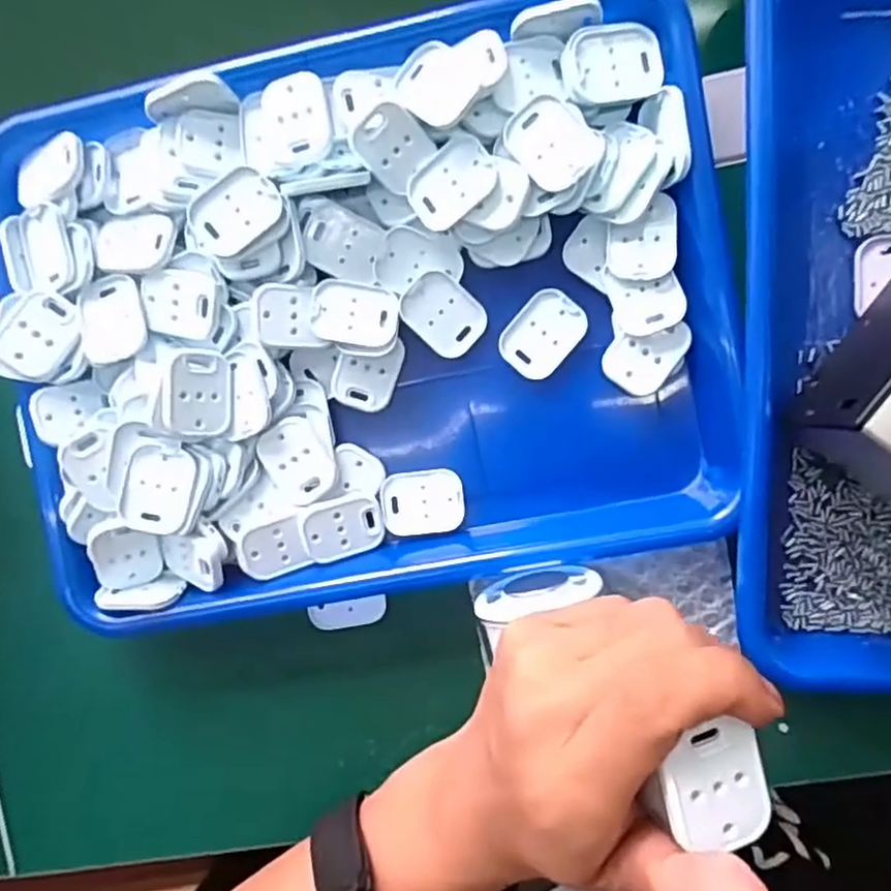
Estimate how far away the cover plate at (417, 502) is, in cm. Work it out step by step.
Edges: (380, 502), (465, 502)
Real size ~ 4.2 cm
Size in the image = 465 - 380 = 85 px
Focal length ~ 690 px
Distance from the camera = focal length * real size / size in the image = 690 * 4.2 / 85 = 34.1 cm
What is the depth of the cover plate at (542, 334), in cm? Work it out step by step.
Edges: (572, 300), (513, 368)
Real size ~ 4.3 cm
Size in the image = sqrt((572 - 513)**2 + (368 - 300)**2) = 90 px
Distance from the camera = focal length * real size / size in the image = 690 * 4.3 / 90 = 33.0 cm
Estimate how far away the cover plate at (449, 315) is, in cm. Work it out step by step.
Edges: (411, 285), (474, 344)
Real size ~ 4.1 cm
Size in the image = sqrt((474 - 411)**2 + (344 - 285)**2) = 86 px
Distance from the camera = focal length * real size / size in the image = 690 * 4.1 / 86 = 32.9 cm
